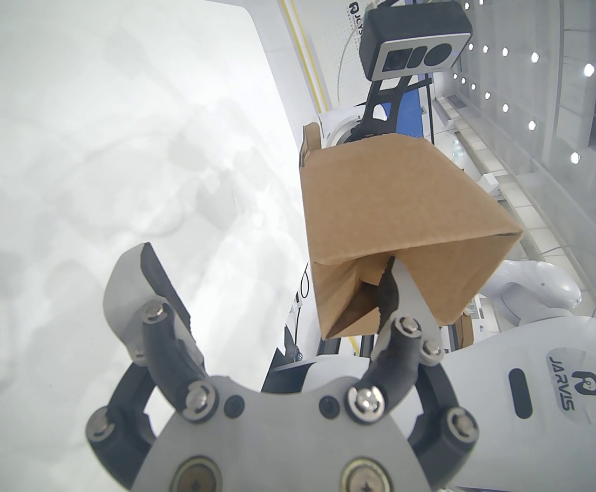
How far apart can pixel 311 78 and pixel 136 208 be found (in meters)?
2.98

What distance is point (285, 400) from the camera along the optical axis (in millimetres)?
58

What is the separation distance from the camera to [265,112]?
1.647 feet

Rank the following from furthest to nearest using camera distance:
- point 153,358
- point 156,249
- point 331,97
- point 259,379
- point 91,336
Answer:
point 331,97, point 259,379, point 156,249, point 91,336, point 153,358

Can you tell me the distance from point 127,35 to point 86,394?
1.282 feet

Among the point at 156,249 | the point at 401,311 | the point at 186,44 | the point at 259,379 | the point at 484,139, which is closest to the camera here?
the point at 401,311

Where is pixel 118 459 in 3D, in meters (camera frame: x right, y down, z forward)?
(-0.044, 0.056, 0.054)

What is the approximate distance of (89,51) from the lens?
0.672 ft

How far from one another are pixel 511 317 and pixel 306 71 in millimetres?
2927

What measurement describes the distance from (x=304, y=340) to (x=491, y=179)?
5.32 metres

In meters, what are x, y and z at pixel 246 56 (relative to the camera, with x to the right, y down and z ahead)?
(-0.081, -0.405, 0.449)

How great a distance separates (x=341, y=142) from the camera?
0.25 metres

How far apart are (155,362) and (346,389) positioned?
0.180 feet

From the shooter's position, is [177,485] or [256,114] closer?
[177,485]

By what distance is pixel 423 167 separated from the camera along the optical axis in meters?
0.11

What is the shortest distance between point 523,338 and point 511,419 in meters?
0.13

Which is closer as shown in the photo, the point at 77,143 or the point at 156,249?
the point at 77,143

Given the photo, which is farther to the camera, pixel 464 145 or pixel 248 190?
pixel 464 145

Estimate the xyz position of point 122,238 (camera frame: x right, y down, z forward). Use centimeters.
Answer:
(-17.3, -1.2, 23.1)

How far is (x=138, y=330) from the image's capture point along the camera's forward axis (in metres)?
0.07

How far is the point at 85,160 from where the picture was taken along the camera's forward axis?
0.20 meters

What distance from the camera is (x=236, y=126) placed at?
41.0cm

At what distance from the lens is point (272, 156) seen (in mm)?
520
